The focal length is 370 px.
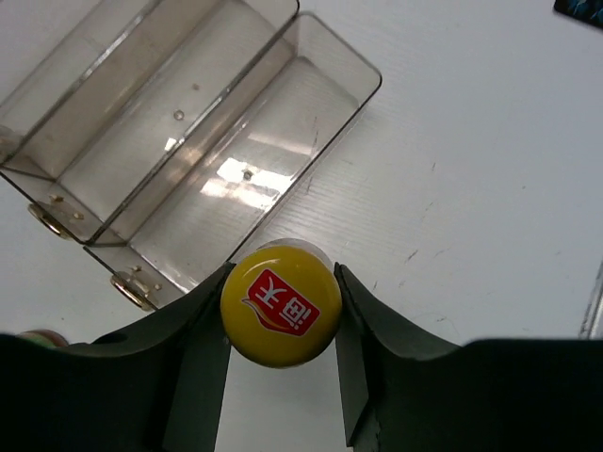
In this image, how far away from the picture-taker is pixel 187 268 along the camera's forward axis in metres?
0.309

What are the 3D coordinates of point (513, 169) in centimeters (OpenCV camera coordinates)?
(18.9, -5.6, 32.7)

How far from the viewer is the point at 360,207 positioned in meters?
0.319

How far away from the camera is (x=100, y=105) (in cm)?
28.7

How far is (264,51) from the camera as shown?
0.847 ft

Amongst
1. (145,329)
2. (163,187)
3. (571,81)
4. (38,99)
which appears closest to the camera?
(145,329)

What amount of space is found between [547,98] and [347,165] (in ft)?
0.638

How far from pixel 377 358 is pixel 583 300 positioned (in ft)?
1.148

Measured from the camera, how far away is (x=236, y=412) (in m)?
0.307

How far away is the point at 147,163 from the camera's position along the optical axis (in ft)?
1.019

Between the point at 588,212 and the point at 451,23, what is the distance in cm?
21.0

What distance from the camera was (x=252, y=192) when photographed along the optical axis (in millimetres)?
314

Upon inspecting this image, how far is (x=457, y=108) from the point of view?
326 millimetres

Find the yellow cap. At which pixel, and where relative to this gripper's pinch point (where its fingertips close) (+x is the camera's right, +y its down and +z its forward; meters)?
(280,305), offset (0.001, 0.003, -0.051)

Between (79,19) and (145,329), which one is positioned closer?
(145,329)

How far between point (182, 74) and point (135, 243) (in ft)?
0.490

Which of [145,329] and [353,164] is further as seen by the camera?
[353,164]

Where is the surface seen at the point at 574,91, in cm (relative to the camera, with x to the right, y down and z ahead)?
(24.8, -12.7, 33.2)
